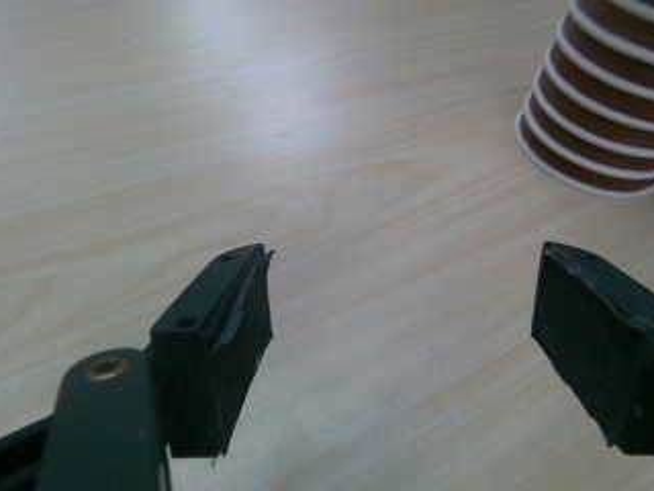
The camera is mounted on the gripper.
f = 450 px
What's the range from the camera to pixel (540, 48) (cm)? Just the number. 33.3
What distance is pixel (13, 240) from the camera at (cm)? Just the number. 19.5
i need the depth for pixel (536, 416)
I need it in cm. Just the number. 15.4
